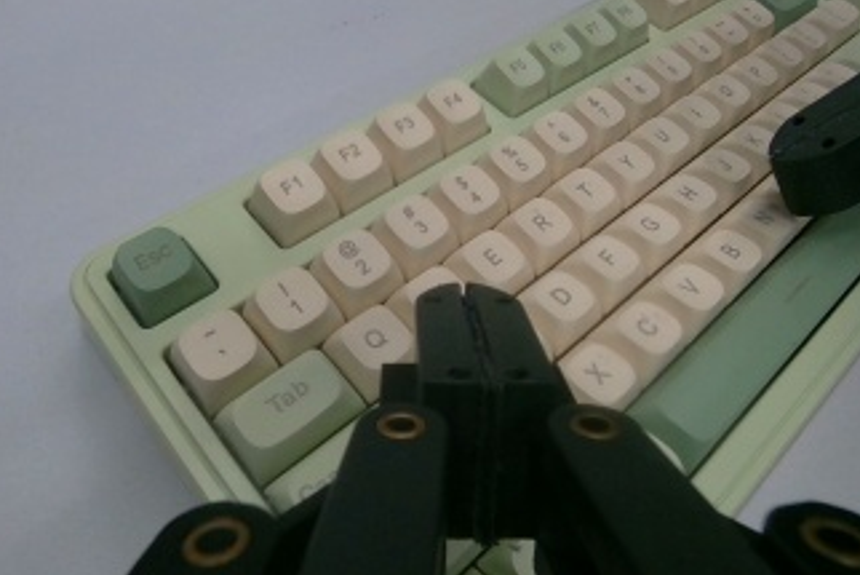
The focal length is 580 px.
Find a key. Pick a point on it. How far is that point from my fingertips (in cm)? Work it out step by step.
Where the fingertips would meet: at (450, 338), depth ≈ 11.4 cm
Key: at (223, 359), depth ≈ 12.3 cm
Ahead = object depth - fingertip depth = 12.3 - 11.4 = 0.9 cm
Right of the fingertips ≈ -4.7 cm
Down from the fingertips ≈ 0.5 cm
Distance = √(ahead² + right² + down²) = √(0.9² + (-4.7)² + 0.5²) = 4.8 cm
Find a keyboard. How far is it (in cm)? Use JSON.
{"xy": [559, 180], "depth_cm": 16.4}
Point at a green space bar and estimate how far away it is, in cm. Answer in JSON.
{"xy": [690, 407], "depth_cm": 12.8}
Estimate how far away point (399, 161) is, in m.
0.16
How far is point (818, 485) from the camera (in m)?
0.15
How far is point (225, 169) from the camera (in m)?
0.20
